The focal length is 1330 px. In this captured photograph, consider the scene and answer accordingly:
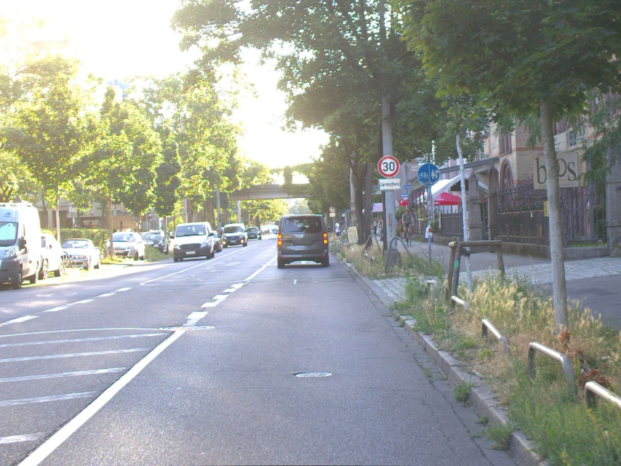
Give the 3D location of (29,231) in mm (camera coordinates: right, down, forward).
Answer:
(-8327, -44, 39266)

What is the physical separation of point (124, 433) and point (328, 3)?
2691 centimetres

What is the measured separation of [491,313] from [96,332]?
624 centimetres

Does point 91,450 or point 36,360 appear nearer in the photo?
point 91,450

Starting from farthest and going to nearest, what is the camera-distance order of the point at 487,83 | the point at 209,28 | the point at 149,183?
1. the point at 149,183
2. the point at 209,28
3. the point at 487,83

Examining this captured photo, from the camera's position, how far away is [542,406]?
8.96 meters

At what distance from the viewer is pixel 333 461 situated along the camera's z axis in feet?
27.9

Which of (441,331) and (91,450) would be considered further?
(441,331)

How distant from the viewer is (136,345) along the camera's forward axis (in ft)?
54.4

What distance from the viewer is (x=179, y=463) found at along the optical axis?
8.43m

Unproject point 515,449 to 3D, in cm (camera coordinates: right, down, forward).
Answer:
(132, 139, 862)

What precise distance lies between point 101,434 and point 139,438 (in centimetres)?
42

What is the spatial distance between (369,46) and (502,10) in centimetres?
2415

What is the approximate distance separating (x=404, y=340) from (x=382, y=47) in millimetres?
18694

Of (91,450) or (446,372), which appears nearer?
(91,450)

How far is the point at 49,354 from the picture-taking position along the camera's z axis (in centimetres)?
1561

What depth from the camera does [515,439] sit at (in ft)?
28.2

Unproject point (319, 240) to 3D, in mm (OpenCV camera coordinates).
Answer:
(323, 256, 46587)

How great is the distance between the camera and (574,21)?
32.6 feet

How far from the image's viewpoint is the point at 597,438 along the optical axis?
7270 millimetres

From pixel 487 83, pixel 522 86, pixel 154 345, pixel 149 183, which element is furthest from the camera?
pixel 149 183

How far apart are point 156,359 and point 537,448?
7.46 m

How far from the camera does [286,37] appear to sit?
35.9 metres
